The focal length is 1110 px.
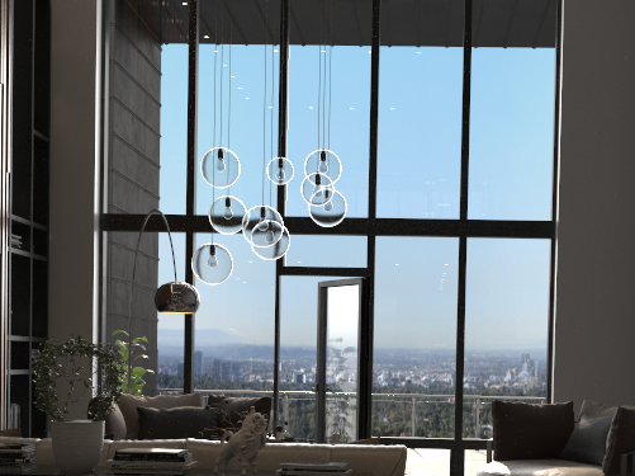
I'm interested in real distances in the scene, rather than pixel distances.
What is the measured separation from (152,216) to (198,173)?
597 mm

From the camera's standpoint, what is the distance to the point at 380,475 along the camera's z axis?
4.67m

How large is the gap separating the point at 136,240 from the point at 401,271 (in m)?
2.54

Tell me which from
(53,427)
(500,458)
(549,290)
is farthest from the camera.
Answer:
(549,290)

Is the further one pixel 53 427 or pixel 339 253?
pixel 339 253

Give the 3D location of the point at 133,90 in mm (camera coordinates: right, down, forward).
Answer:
(-1727, -1358, 10946)

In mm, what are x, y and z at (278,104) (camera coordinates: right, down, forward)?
(-360, -1228, 10799)

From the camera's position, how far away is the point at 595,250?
1011 cm

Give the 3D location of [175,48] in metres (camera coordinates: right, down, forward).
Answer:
(-1.33, -1.75, 10.95)

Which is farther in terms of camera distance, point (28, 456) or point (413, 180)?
point (413, 180)

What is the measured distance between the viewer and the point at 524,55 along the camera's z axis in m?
10.6

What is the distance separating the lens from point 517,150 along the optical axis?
1055cm

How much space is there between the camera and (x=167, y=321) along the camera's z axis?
10.7 m

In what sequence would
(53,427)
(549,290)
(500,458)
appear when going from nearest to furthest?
(53,427), (500,458), (549,290)

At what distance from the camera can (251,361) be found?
1056cm

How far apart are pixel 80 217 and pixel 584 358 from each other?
484cm

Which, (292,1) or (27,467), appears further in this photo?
(292,1)

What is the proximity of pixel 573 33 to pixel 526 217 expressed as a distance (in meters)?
1.69

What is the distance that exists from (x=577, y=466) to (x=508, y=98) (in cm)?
384

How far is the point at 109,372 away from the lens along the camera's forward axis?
4.60 meters

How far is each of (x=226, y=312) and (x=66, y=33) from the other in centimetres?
294

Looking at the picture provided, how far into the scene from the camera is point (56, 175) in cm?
1065

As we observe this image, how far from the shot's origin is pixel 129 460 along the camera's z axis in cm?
449
